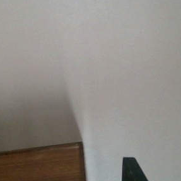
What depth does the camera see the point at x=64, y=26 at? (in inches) 21.0 in
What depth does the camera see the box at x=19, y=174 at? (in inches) 17.9 in
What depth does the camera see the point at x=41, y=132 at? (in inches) 22.4 in
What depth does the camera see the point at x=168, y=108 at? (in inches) 23.0 in
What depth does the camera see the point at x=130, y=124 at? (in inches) 22.9 in
